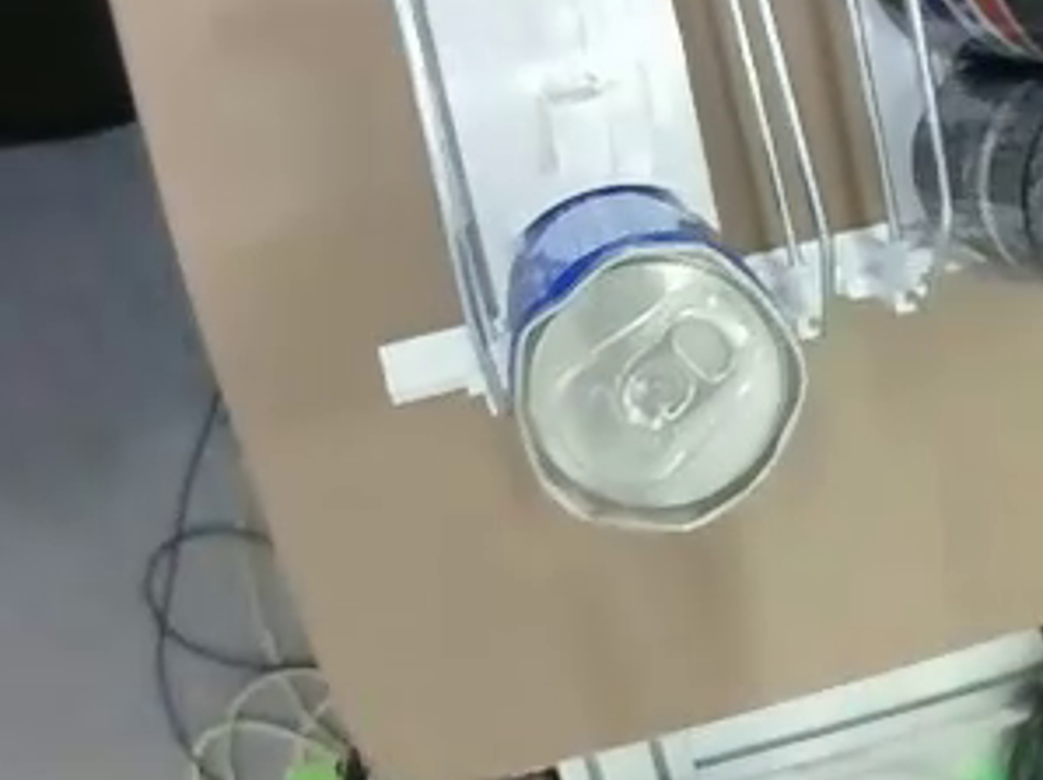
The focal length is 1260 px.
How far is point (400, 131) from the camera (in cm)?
33.6
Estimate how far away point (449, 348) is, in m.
0.352
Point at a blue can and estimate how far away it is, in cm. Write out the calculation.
Pixel: (652, 355)
Endpoints: (512, 358), (799, 358)
Apparent span = 799 − 512 = 287 px
Real span ≈ 5.0 cm
Distance = focal length × real span ÷ apparent span = 1260 × 5.0 ÷ 287 = 22.0 cm
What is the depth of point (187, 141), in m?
0.330
